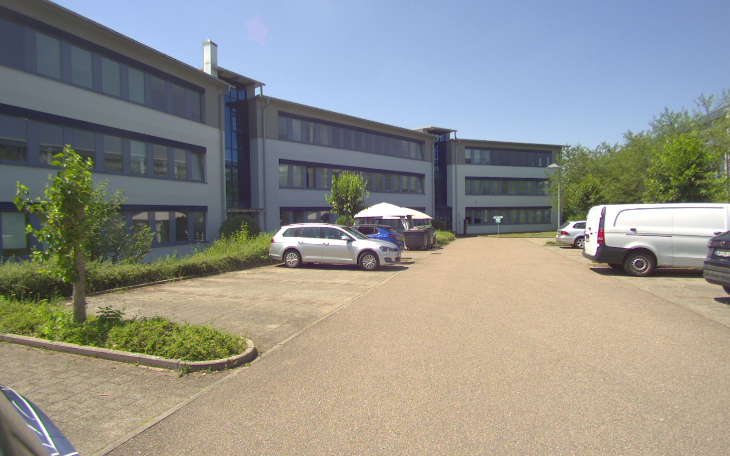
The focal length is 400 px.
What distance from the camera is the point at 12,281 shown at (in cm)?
661

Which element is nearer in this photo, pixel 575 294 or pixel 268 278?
pixel 575 294

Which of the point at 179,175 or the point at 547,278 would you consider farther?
the point at 179,175

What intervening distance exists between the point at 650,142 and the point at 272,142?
95.4 feet

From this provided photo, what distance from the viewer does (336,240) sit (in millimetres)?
12803

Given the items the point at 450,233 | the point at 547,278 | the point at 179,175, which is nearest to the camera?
the point at 547,278

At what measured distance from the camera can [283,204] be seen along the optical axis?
27164mm

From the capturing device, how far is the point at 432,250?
22096mm

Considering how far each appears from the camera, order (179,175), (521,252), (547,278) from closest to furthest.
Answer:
(547,278) < (521,252) < (179,175)

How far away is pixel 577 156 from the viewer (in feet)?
119

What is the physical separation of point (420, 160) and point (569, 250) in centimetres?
2083

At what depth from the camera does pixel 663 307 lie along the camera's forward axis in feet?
22.0

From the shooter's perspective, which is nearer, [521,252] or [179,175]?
[521,252]

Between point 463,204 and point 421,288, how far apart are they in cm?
3499

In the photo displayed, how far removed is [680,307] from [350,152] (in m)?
26.9

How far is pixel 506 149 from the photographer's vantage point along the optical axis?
4464cm

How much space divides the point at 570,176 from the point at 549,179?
3.83 meters

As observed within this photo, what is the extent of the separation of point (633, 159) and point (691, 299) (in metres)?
25.7

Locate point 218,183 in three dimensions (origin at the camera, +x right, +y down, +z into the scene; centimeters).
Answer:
(-858, -250, 2284)

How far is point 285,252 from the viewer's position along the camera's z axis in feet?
43.7

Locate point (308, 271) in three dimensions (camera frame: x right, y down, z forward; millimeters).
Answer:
(-1786, 1333, 12415)

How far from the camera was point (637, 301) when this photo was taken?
724 cm

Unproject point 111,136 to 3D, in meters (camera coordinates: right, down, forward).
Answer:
(-10.98, -3.82, 16.78)
